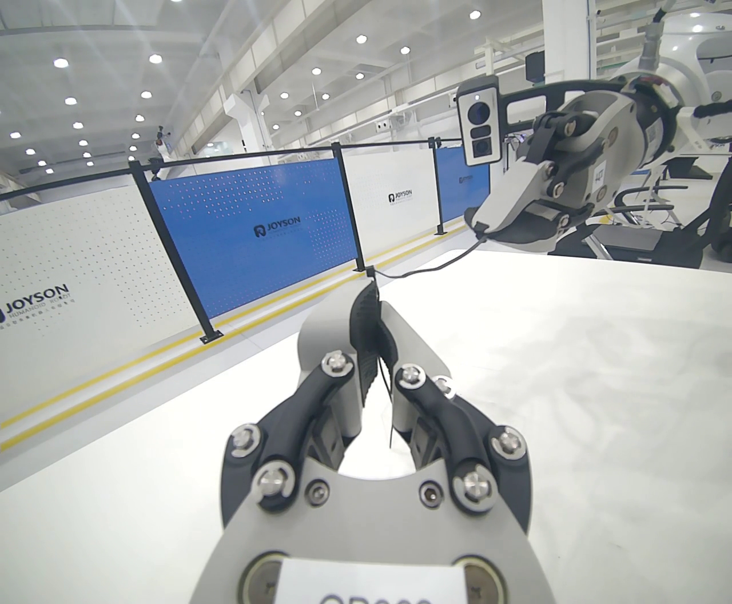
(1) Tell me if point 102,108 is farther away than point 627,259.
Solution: Yes
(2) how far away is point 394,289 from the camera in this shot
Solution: 58.9 cm
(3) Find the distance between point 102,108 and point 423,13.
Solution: 511.4 cm
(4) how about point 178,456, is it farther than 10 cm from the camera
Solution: Yes
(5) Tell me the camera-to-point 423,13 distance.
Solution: 383.5 cm
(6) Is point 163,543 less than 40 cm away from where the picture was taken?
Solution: Yes
